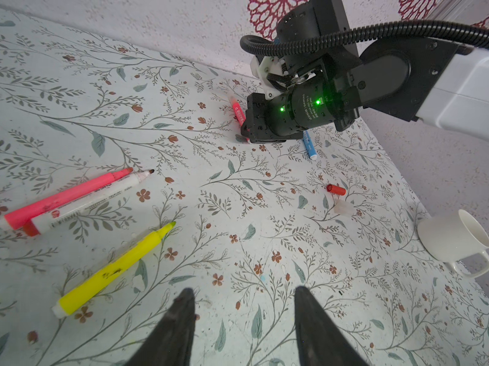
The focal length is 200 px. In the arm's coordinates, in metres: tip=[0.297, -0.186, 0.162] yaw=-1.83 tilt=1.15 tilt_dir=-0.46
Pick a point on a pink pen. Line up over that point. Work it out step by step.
Pink pen: pixel (14, 220)
Spot straight below the gripper: (181, 324)
Gap right in the image: about -0.165 m
Gap up in the image: about 0.072 m
Image right, in the arm's axes = (cos(yaw), sin(yaw)) = (cos(-1.83), sin(-1.83)) = (-0.256, -0.967)
Image up, in the arm's axes = (-sin(yaw), cos(yaw)) = (0.967, -0.256)
Move = gap right * image right + gap up * image up = -0.165 * (-0.256, -0.967) + 0.072 * (0.967, -0.256) = (0.112, 0.141) m
Goal = tip + move = (0.297, -0.186) + (0.112, 0.141) = (0.409, -0.045) m
Distance to move = sqrt(0.112^2 + 0.141^2) = 0.180 m
Lined up before moving (within 0.02 m)? 0.180 >= 0.02, so no
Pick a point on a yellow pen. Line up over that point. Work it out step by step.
Yellow pen: pixel (79, 295)
Spot straight below the gripper: (181, 324)
Gap right in the image: about -0.093 m
Gap up in the image: about 0.018 m
Image right, in the arm's axes = (cos(yaw), sin(yaw)) = (cos(-1.83), sin(-1.83)) = (-0.256, -0.967)
Image up, in the arm's axes = (-sin(yaw), cos(yaw)) = (0.967, -0.256)
Move = gap right * image right + gap up * image up = -0.093 * (-0.256, -0.967) + 0.018 * (0.967, -0.256) = (0.041, 0.085) m
Goal = tip + move = (0.297, -0.186) + (0.041, 0.085) = (0.338, -0.101) m
Distance to move = sqrt(0.041^2 + 0.085^2) = 0.094 m
Lined up before moving (within 0.02 m)? 0.094 >= 0.02, so no
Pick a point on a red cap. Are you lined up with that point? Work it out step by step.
Red cap: pixel (332, 188)
Spot straight below the gripper: (181, 324)
Gap right in the image: about 0.261 m
Gap up in the image: about 0.220 m
Image right, in the arm's axes = (cos(yaw), sin(yaw)) = (cos(-1.83), sin(-1.83)) = (-0.256, -0.967)
Image up, in the arm's axes = (-sin(yaw), cos(yaw)) = (0.967, -0.256)
Move = gap right * image right + gap up * image up = 0.261 * (-0.256, -0.967) + 0.220 * (0.967, -0.256) = (0.146, -0.309) m
Goal = tip + move = (0.297, -0.186) + (0.146, -0.309) = (0.443, -0.495) m
Distance to move = sqrt(0.146^2 + (-0.309)^2) = 0.342 m
Lined up (within 0.02 m)? 0.342 >= 0.02, so no
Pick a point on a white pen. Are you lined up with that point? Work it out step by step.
White pen: pixel (65, 212)
Spot straight below the gripper: (181, 324)
Gap right in the image: about -0.131 m
Gap up in the image: about 0.086 m
Image right, in the arm's axes = (cos(yaw), sin(yaw)) = (cos(-1.83), sin(-1.83)) = (-0.256, -0.967)
Image up, in the arm's axes = (-sin(yaw), cos(yaw)) = (0.967, -0.256)
Move = gap right * image right + gap up * image up = -0.131 * (-0.256, -0.967) + 0.086 * (0.967, -0.256) = (0.117, 0.105) m
Goal = tip + move = (0.297, -0.186) + (0.117, 0.105) = (0.414, -0.081) m
Distance to move = sqrt(0.117^2 + 0.105^2) = 0.157 m
Lined up (within 0.02 m)? 0.157 >= 0.02, so no
